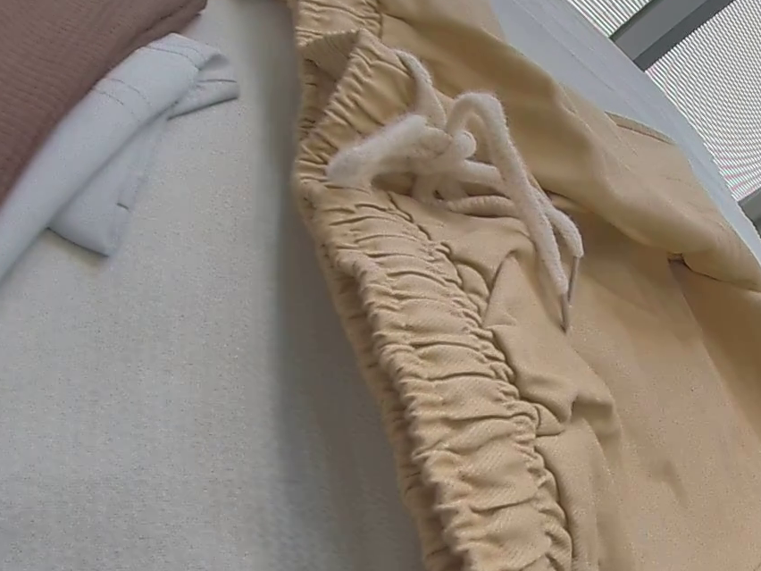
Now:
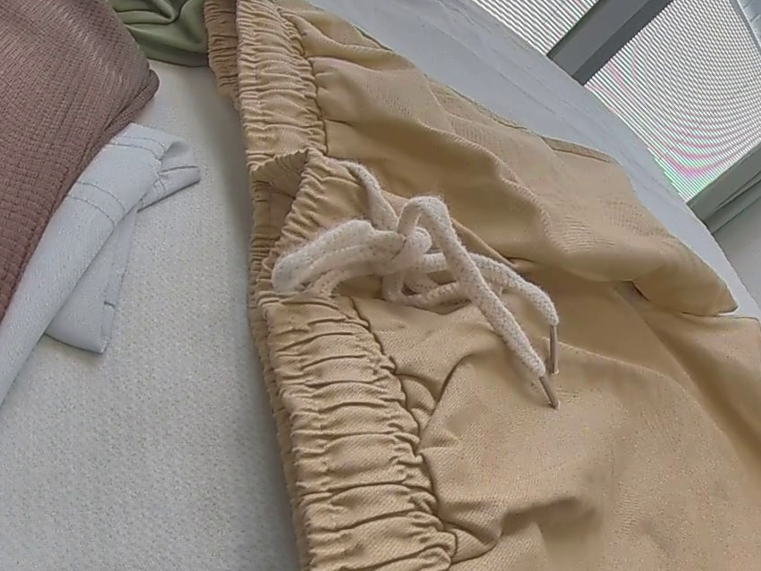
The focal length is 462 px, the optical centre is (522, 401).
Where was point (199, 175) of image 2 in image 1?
[238, 91]
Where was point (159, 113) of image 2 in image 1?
[204, 28]
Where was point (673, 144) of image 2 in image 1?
[725, 144]
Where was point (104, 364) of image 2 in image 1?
[109, 267]
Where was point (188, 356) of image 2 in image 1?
[202, 270]
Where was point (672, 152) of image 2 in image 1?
[723, 151]
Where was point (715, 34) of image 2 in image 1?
out of view
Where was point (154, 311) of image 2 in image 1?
[172, 219]
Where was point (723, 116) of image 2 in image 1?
out of view
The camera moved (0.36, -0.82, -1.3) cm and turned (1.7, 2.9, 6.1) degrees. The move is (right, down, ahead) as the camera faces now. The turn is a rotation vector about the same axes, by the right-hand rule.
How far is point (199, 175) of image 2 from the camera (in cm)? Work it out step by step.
In image 1: (238, 91)
Lens distortion: too large to triangulate
Depth by eye ≈ 12.7 cm
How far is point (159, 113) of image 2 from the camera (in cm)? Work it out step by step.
In image 1: (204, 28)
Lens distortion: too large to triangulate
Depth by eye ≈ 12.7 cm
